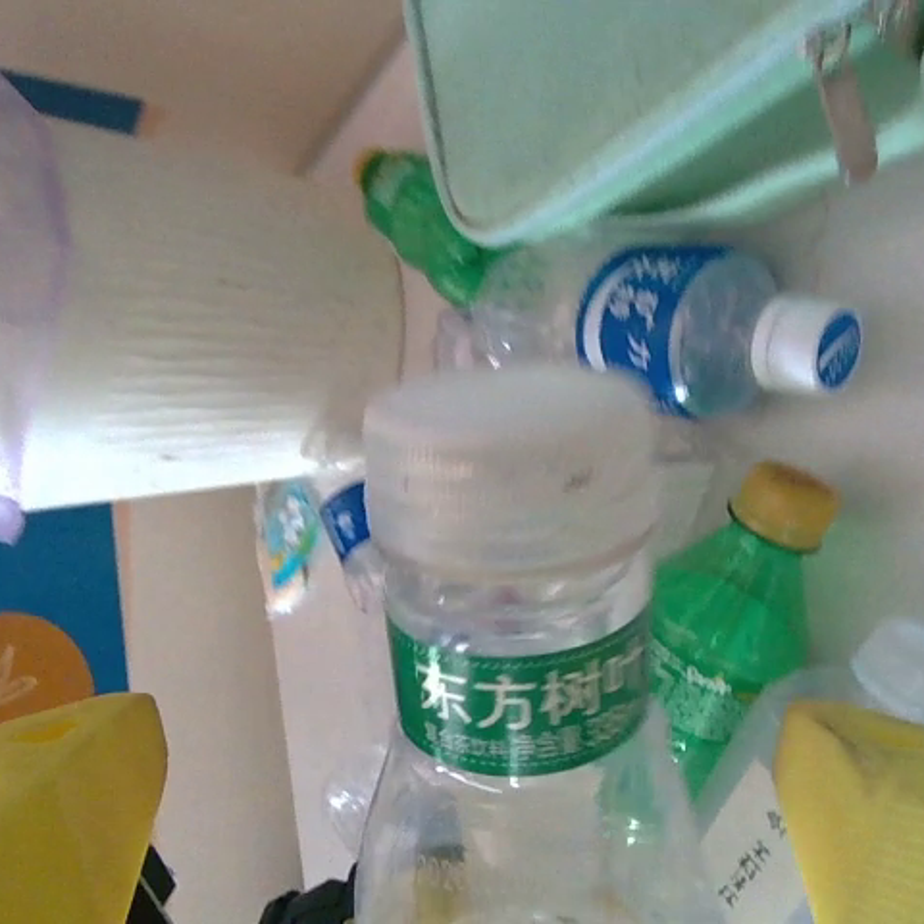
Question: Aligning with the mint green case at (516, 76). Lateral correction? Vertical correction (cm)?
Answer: right by 1.7, up by 7.5

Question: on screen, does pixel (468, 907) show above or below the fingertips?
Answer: Below

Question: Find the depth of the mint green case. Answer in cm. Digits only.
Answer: 27.0

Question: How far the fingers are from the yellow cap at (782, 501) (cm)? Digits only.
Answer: 18.1

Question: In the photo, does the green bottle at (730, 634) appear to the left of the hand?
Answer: No

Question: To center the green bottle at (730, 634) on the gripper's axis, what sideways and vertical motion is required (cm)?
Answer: right by 8.7, down by 9.2

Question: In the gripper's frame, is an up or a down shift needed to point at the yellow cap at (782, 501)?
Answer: down

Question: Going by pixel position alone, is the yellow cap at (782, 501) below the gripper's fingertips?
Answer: No

